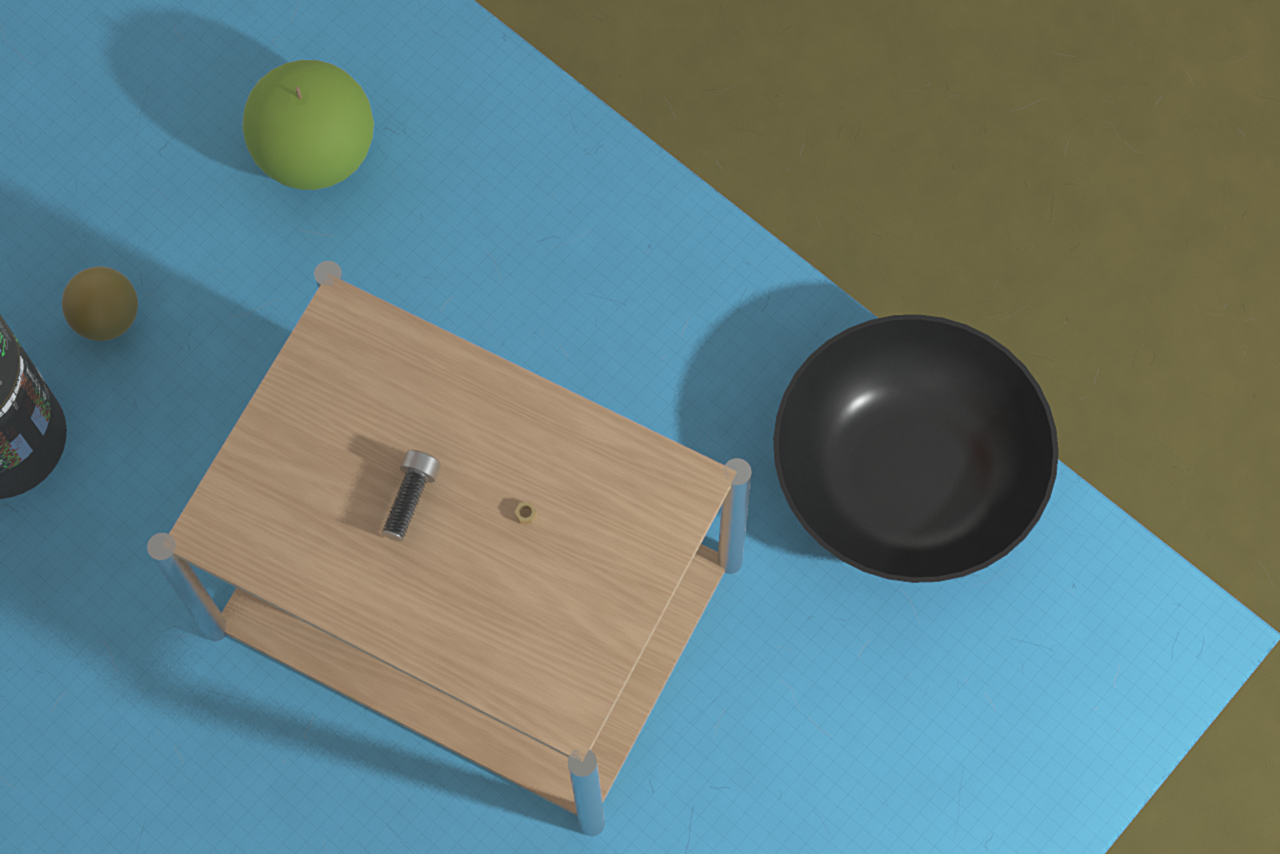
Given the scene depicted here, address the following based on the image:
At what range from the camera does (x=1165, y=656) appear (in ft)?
4.46

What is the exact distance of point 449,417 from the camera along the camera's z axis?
124.4cm

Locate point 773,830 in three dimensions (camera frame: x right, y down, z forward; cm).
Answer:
(7.2, 21.7, 132.8)

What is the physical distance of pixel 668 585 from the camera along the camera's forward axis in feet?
3.98

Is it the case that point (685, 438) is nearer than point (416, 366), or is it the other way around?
point (416, 366)

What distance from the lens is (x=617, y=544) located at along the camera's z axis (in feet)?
4.00

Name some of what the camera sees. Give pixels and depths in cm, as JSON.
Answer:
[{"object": "bowl", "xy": [915, 448], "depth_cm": 139.7}, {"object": "ball", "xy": [99, 303], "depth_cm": 139.3}]

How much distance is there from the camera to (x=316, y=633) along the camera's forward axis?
1.36 meters

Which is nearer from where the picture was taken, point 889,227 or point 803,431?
point 803,431

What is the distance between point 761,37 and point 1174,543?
1.944 feet

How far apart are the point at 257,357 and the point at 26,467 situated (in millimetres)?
146

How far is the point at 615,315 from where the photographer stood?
1431 millimetres

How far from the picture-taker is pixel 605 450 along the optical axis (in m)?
1.24

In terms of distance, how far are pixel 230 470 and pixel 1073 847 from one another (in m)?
0.49

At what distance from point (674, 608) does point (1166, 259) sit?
3.136 ft

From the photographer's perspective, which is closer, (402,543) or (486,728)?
(402,543)

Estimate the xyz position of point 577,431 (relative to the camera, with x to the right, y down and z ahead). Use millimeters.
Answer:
(-31, 2, 1241)

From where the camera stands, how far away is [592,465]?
123.5 centimetres
